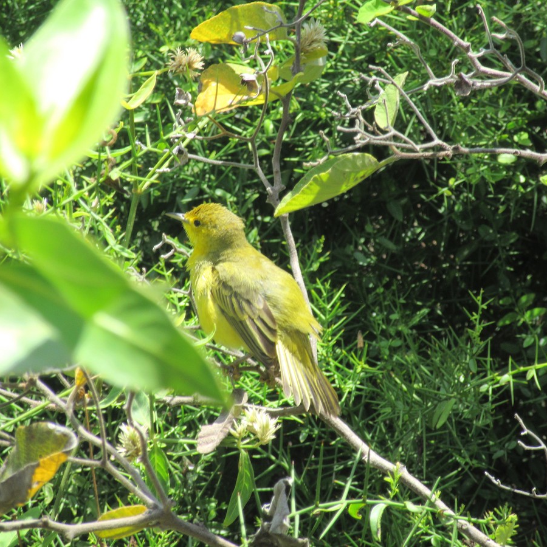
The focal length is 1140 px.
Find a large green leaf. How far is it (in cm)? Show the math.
Position in the image: (103, 313)
Edge pixels: (11, 232), (221, 398)
Size in pixels = sqrt((221 - 11)**2 + (398 - 232)**2) = 268 px
Actual size ~ 6.3 cm
Depth = focal length * actual size / size in pixels = 1140 * 6.3 / 268 = 26.8 cm
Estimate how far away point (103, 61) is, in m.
0.266
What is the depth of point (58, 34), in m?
0.271
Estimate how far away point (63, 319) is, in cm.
26.8
